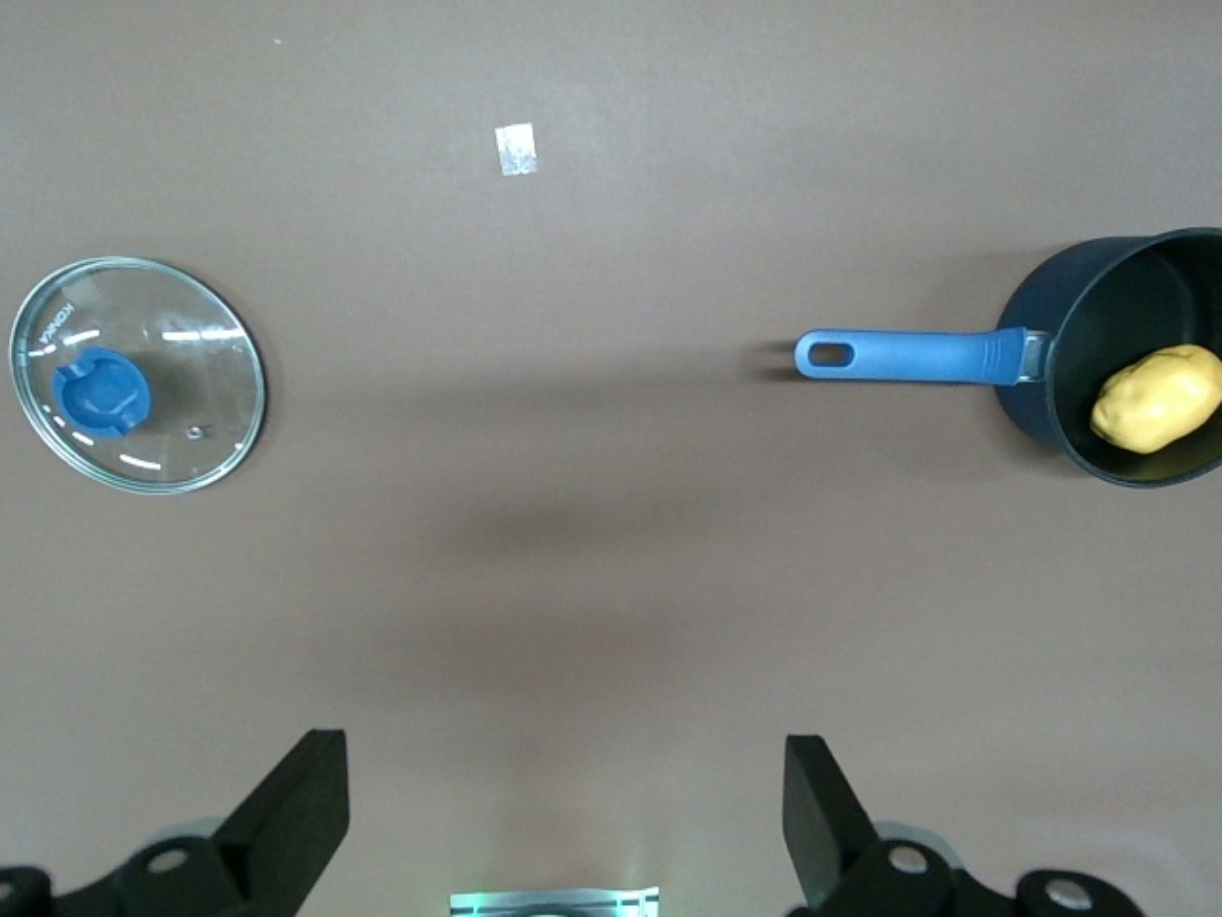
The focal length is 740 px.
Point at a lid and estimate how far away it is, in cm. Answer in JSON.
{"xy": [138, 371], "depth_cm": 49.7}
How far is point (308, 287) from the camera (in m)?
0.522
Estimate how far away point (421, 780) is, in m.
0.651
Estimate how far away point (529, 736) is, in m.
0.642
